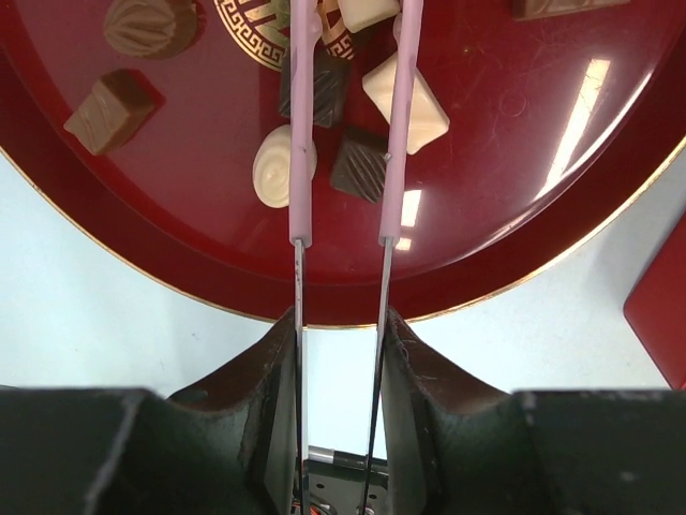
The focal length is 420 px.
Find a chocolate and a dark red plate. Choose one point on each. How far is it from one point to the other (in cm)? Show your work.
Chocolate: at (115, 107), depth ≈ 17.7 cm
Dark red plate: at (565, 106), depth ≈ 16.5 cm
Difference in the image plane ≈ 18.5 cm
Depth difference = 17.7 - 16.5 = 1.2 cm
Total distance = √(difference in the image plane² + depth difference²) = √(18.5² + 1.2²) = 18.5 cm
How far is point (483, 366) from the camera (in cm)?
24.4
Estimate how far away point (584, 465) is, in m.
0.03
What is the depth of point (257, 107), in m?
0.18
